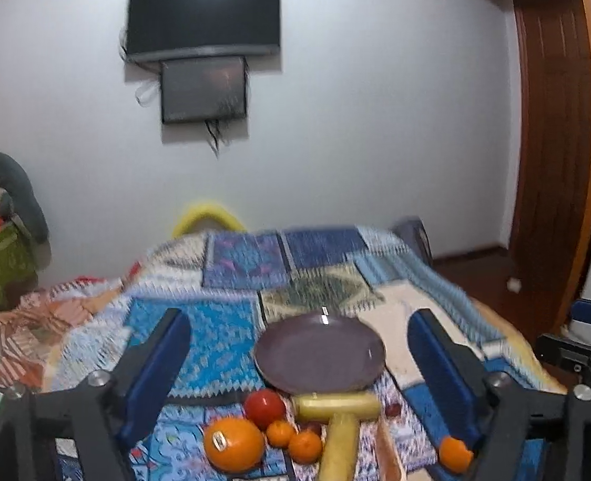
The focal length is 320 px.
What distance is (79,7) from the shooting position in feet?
3.300

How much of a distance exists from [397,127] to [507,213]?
3.868 ft

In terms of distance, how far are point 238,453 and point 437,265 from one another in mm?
2021

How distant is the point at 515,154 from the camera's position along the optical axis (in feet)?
6.147

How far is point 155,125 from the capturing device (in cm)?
133.8

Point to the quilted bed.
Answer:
[194,350]

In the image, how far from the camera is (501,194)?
2.016 m

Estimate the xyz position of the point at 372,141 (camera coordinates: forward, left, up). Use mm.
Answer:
(1631, -407, 523)

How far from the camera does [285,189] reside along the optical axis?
1.598m

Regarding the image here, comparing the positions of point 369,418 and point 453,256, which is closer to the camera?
point 369,418

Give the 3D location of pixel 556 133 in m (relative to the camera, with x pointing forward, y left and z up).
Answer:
(1.480, -1.665, 0.662)

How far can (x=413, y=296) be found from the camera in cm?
62.5

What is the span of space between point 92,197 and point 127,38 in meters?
0.776

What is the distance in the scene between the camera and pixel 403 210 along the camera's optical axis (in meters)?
1.820

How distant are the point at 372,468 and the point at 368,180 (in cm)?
156.1

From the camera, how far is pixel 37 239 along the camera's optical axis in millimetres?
1254

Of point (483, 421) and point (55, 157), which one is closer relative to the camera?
point (483, 421)

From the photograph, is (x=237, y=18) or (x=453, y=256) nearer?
(x=237, y=18)
